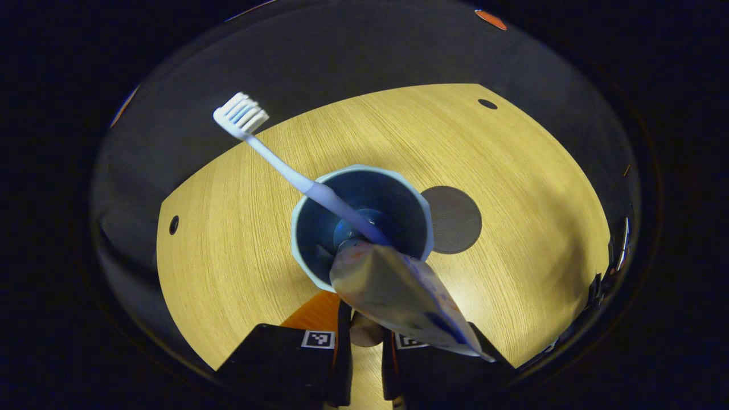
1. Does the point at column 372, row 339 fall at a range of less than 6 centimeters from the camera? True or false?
false
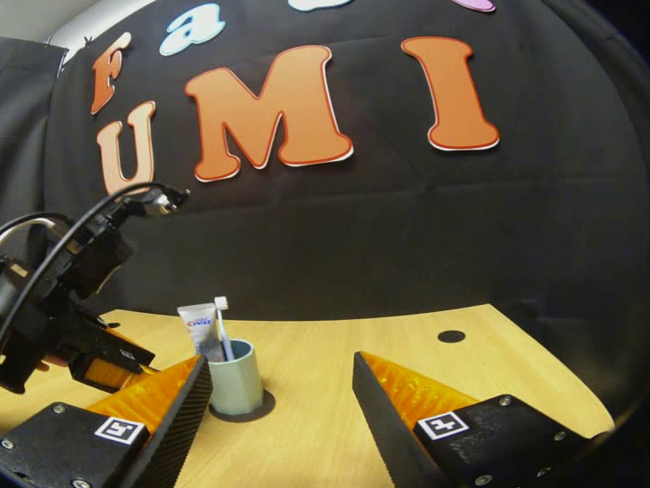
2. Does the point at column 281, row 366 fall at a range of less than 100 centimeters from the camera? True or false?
true
